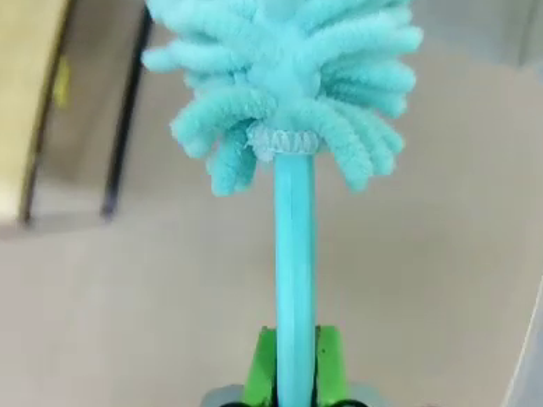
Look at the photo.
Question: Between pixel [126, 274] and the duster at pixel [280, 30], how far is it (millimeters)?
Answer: 352 millimeters

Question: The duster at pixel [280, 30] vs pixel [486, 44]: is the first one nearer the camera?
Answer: yes

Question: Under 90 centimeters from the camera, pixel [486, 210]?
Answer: yes

